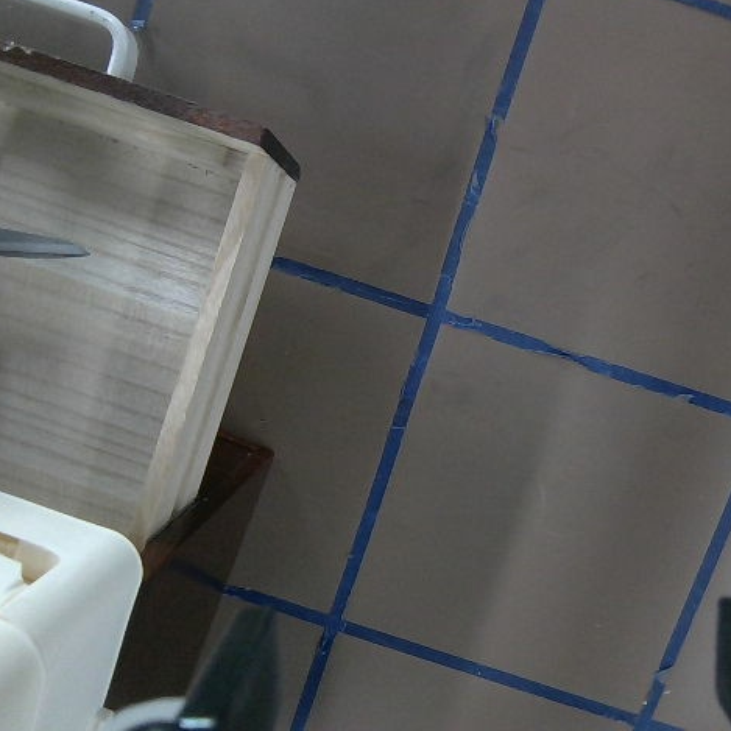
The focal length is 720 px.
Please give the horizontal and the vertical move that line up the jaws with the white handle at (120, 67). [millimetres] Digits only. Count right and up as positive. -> -164, +179
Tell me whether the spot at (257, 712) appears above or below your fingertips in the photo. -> Below
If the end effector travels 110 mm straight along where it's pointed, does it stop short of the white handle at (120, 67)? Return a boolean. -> True
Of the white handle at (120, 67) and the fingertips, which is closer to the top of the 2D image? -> The white handle at (120, 67)
